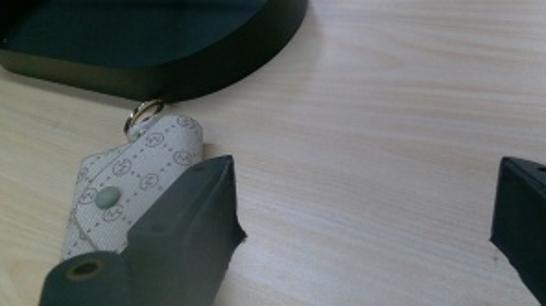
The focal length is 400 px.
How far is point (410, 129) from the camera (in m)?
0.188
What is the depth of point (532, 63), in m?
0.193
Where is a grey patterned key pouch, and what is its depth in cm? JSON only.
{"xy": [128, 174], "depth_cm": 17.5}
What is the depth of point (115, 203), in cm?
16.5
